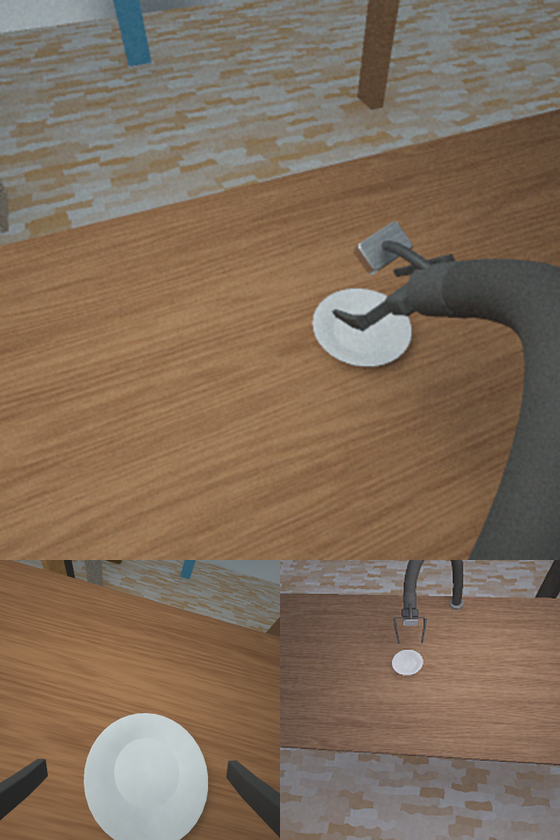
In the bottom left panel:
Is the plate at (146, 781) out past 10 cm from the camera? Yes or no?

Yes

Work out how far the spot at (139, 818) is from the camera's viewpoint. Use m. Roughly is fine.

Approximately 0.18 m

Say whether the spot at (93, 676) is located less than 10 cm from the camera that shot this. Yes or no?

No

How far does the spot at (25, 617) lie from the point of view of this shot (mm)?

Approximately 371 mm

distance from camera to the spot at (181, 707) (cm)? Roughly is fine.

Approximately 29 cm

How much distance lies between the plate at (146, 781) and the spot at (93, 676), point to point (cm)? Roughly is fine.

Approximately 20 cm

